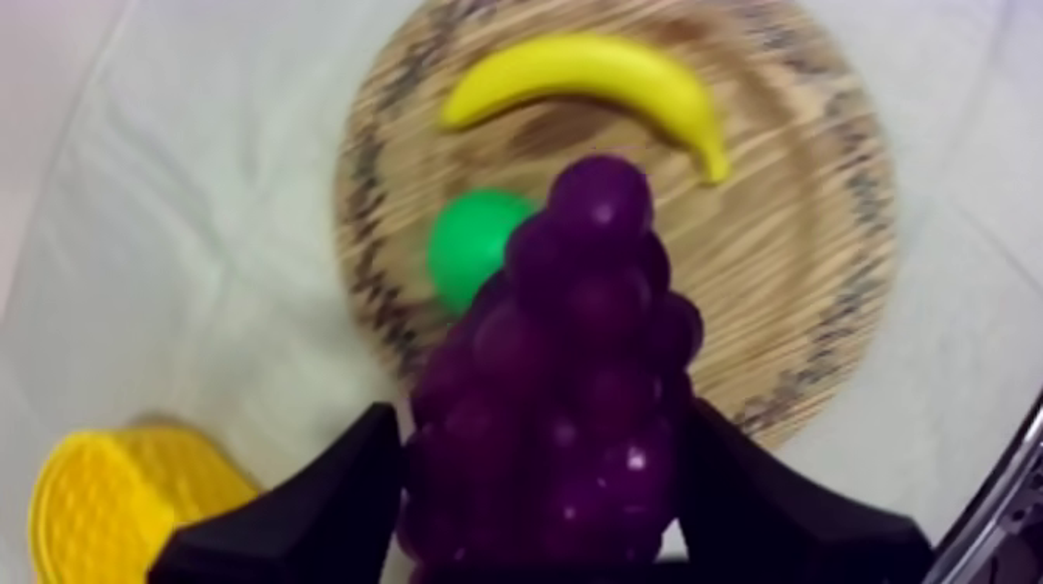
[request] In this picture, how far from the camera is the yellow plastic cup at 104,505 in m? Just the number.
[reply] 0.370
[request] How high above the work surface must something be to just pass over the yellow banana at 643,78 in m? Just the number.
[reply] 0.038
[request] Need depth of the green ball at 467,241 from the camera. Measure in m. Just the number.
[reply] 0.281
